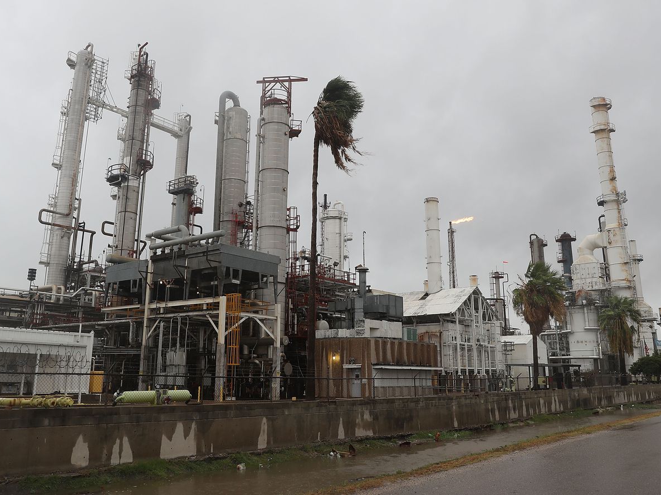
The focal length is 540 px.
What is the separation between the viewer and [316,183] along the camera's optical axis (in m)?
26.5

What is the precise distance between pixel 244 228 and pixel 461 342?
21793 millimetres

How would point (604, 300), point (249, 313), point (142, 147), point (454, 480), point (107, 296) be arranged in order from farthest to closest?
point (604, 300), point (142, 147), point (107, 296), point (249, 313), point (454, 480)

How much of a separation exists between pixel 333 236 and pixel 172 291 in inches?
1615

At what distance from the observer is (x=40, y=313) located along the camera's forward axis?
155 ft

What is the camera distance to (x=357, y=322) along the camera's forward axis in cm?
3747

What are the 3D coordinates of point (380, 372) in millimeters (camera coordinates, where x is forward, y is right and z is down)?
(34814, 3169, 8002)

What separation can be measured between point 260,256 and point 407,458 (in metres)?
16.3

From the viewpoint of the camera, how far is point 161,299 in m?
37.9

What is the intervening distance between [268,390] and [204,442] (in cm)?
1417

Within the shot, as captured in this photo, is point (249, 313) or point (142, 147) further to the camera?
point (142, 147)

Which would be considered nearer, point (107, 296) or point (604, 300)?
point (107, 296)

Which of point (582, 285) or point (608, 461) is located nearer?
point (608, 461)

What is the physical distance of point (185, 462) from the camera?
18.0 m

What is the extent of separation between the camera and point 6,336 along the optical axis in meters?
25.5

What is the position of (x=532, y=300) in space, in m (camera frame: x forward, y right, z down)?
(46.79, 17.33, 4.53)

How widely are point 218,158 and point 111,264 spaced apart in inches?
553

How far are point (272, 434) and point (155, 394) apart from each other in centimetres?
490

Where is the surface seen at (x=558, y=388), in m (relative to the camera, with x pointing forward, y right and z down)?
(45.98, 19.29, 11.93)

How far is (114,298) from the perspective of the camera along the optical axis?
45.7 meters

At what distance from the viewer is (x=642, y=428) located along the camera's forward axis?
28.6m

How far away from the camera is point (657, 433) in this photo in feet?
84.0

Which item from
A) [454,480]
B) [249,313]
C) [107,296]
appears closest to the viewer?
[454,480]
